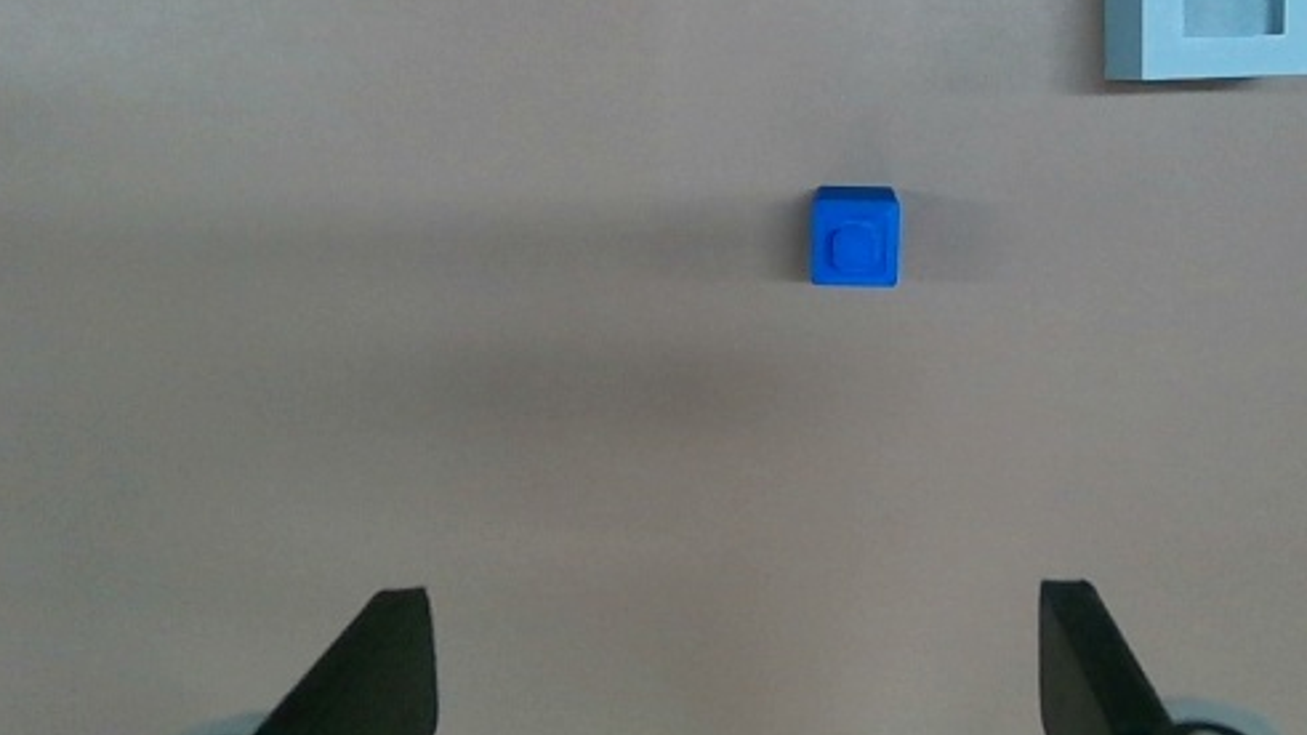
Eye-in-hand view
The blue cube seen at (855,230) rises 8 centimetres from the tabletop.
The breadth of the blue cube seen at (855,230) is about 4 centimetres.
